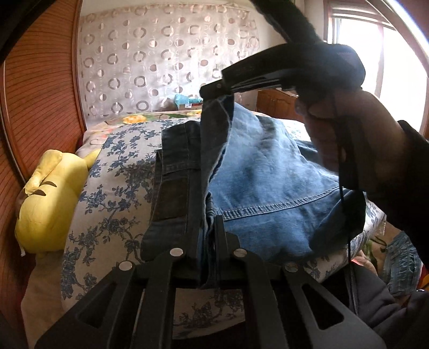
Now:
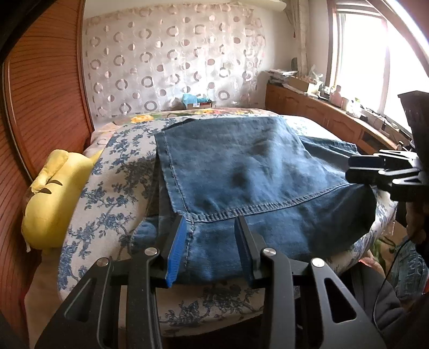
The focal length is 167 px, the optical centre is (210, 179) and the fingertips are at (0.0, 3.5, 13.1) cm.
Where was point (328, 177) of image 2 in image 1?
[324, 181]
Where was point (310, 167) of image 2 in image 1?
[307, 171]
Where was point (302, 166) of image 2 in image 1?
[300, 171]
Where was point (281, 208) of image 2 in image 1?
[285, 208]
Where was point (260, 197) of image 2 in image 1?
[266, 198]
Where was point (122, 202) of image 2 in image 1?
[124, 206]
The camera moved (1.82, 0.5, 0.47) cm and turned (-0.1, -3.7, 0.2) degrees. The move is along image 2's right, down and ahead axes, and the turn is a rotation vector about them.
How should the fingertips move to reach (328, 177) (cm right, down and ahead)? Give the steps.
Match in image 1: (324, 181)
Lens distortion: too large to triangulate
Depth by eye ~ 20.9 cm
Right of the camera ~ 18.3 cm
Down from the camera ~ -0.3 cm
Offset = (right, down, depth) - fingertips = (18.3, -0.3, 20.9) - (0.0, 3.5, 13.1) = (18.3, -3.8, 7.8) cm
If I closed now, would that point be between the fingertips? no
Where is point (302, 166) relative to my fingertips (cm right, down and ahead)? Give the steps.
Match in image 1: (300, 171)
Lens distortion: large, but it mostly cancels out here
Corrected for the turn = (300, 171) rotated by (0.1, 3.7, -0.2) degrees = (314, 170)
Disparity in x = 314 - 302 = 12 px
Pixels from centre = 314 - 210 = 104 px
Depth = (focal length * move right - pixels from centre * move ahead) / disparity = (167 * 1.82 - 104 * 0.47) / 12 = (303.94 - 48.88) / 12 = 255.06 / 12 = 21.3 cm
Right of the camera ~ 13.3 cm
Down from the camera ~ -1.9 cm
Offset = (right, down, depth) - fingertips = (13.3, -1.9, 21.3) - (0.0, 3.5, 13.1) = (13.3, -5.4, 8.2) cm
If I closed now, would that point be between the fingertips? no
